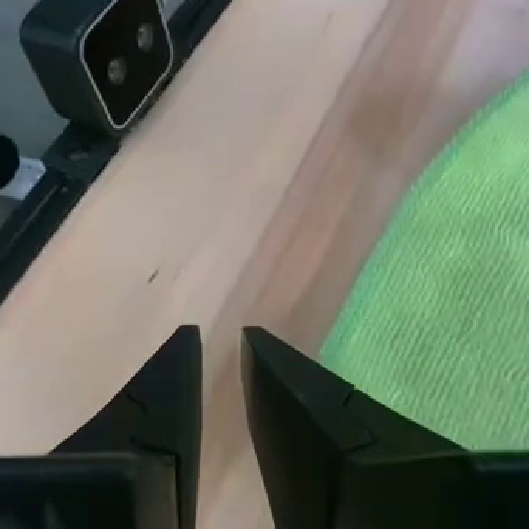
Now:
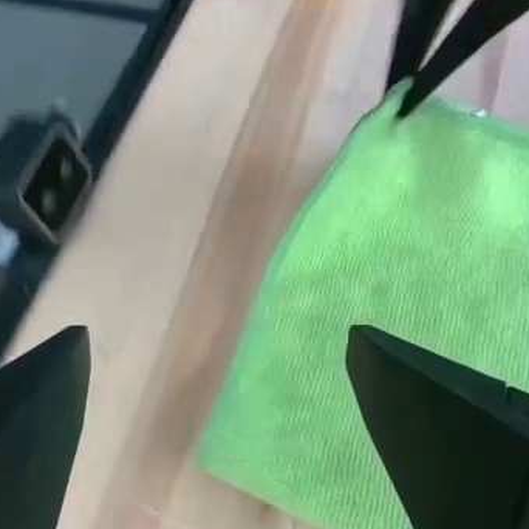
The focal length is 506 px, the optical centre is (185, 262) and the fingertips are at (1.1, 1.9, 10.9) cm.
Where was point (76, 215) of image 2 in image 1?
[145, 110]
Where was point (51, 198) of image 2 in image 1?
[122, 70]
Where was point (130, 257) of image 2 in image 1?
[210, 168]
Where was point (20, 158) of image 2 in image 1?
[88, 3]
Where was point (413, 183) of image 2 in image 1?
out of view
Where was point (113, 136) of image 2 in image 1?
[207, 21]
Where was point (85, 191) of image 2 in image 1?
[163, 80]
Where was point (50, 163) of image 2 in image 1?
[124, 21]
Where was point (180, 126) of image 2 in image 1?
[293, 16]
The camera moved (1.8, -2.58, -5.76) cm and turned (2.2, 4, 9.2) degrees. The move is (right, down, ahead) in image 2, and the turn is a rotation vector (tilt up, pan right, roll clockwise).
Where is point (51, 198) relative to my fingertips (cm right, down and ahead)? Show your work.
Same point in image 1: (122, 70)
Lens distortion: small
With the camera's turn undone = (122, 70) rotated by (-2.2, -4, -9.2) degrees = (58, 105)
Shift in y = 105 - 198 = -93 px
Pixels from centre = 105 - 262 = -157 px
Depth = (focal length * move down - pixels from centre * move ahead) / shift = (506 * (-2.58) - (-157) * (-5.76)) / (-93) = (-1305.48 - 904.32) / (-93) = -2209.8 / (-93) = 23.8 cm
Right of the camera = (x - centre x) * depth / focal length = (51 - 185) * 23.8 / 506 = -6.3 cm
Down from the camera = (y - centre y) * depth / focal length = (198 - 262) * 23.8 / 506 = -3.0 cm
From the fingertips = (right, down, depth) - fingertips = (-6.3, -3.0, 23.8) - (1.1, 1.9, 10.9) = (-7.4, -4.9, 12.9) cm
Between the fingers? no
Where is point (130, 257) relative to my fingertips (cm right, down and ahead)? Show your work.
Same point in image 1: (210, 168)
Lens distortion: small
With the camera's turn undone = (210, 168) rotated by (-2.2, -4, -9.2) degrees = (161, 188)
Shift in y = 188 - 257 = -69 px
Pixels from centre = 188 - 262 = -74 px
Depth = (focal length * move down - pixels from centre * move ahead) / shift = (506 * (-2.58) - (-74) * (-5.76)) / (-69) = (-1305.48 - 426.24) / (-69) = -1731.72 / (-69) = 25.1 cm
Right of the camera = (x - centre x) * depth / focal length = (130 - 185) * 25.1 / 506 = -2.7 cm
Down from the camera = (y - centre y) * depth / focal length = (257 - 262) * 25.1 / 506 = -0.2 cm
From the fingertips = (right, down, depth) - fingertips = (-2.7, -0.2, 25.1) - (1.1, 1.9, 10.9) = (-3.8, -2.1, 14.2) cm
Between the fingers? no
